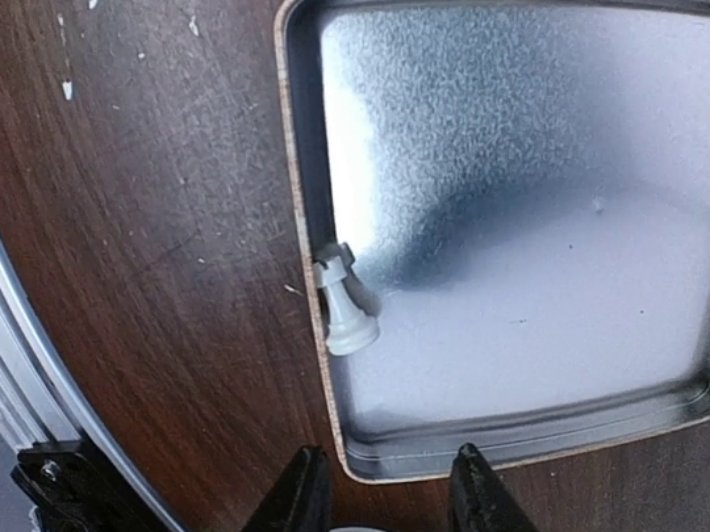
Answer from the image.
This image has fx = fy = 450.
Query: In this image, how far are the gripper's fingertips from the small white plastic chessman at (353, 330)?
[1] 0.020 metres
[2] 0.030 metres
[3] 0.046 metres
Result: 3
Query: I'm the arm. In my wrist camera, how far is the tray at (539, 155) above or below where I'm pointing?
[1] up: 0.055 metres
[2] down: 0.055 metres
Result: 1
Query: quick check: the tray left or right of the tool tip
[1] right
[2] left
Result: 1
Query: What distance along the pointing axis separates the jaws from the tray?
[1] 0.112 metres
[2] 0.064 metres
Result: 2
